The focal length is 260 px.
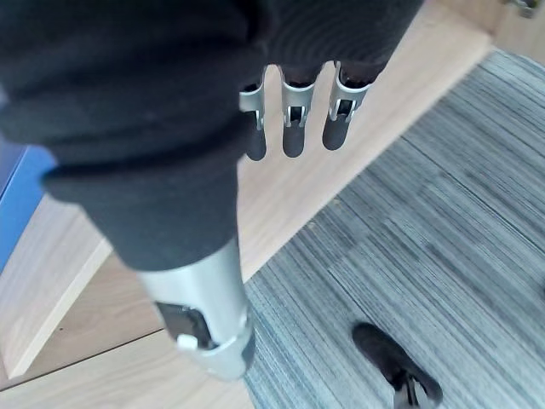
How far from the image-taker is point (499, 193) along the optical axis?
47.0 cm

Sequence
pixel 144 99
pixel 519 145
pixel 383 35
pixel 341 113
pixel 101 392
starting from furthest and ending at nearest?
pixel 519 145, pixel 101 392, pixel 341 113, pixel 383 35, pixel 144 99

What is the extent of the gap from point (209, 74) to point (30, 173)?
1.166ft

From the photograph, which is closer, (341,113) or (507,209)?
(341,113)

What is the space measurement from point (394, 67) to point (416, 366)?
1.954 feet

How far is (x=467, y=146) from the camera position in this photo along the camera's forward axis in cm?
49.7

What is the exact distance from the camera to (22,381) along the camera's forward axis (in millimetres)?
337

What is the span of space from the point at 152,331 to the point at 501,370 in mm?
656

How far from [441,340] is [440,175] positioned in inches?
12.70

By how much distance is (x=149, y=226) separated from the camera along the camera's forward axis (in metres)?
0.049

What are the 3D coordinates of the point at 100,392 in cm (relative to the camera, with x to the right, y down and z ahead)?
(-25.8, 27.8, 39.8)

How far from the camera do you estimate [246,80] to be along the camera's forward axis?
53mm

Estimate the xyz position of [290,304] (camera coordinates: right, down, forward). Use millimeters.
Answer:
(63, 225, 643)

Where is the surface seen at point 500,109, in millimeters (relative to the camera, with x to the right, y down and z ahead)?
(441, -197, 477)

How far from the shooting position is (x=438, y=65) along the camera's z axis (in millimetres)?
482

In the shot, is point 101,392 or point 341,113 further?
point 101,392

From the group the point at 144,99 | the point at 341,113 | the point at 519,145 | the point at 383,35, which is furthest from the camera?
the point at 519,145

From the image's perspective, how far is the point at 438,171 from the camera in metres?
0.518

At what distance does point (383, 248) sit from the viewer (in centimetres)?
55.4

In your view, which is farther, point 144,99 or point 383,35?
point 383,35

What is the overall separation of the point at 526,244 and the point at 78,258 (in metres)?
0.682

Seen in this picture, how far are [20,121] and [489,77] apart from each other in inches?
27.36

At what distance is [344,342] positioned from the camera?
0.577m
